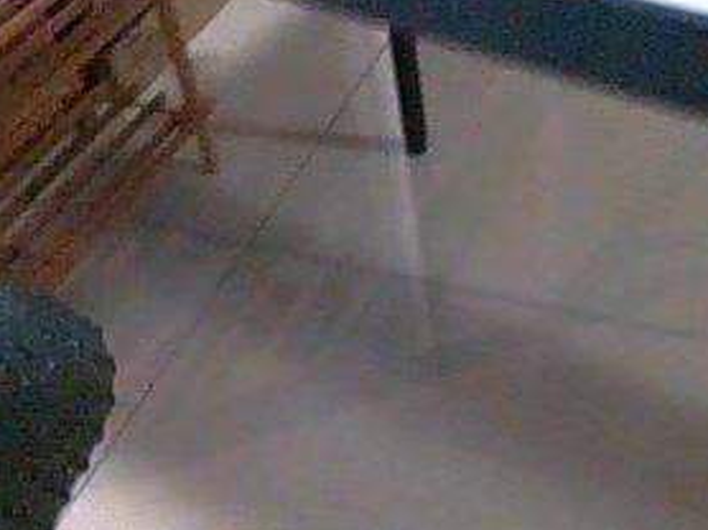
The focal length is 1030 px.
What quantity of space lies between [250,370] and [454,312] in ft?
0.680

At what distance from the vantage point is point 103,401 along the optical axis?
0.345 feet

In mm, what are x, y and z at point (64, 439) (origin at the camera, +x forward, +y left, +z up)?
(94, 26, -16)

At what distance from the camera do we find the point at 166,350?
105.5 centimetres

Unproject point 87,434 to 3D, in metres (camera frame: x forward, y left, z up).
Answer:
(0.100, 0.025, -0.016)

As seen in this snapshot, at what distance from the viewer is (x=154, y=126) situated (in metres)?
1.248

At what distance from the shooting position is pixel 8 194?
3.725 feet

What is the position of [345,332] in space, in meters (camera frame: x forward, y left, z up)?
(1.029, 0.008, -0.067)

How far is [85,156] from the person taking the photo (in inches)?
47.72

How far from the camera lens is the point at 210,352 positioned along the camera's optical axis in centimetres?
104.2

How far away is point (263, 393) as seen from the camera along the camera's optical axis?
3.255ft

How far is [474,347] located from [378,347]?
93mm

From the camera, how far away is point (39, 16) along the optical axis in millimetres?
1066

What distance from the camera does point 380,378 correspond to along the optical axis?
3.215 ft
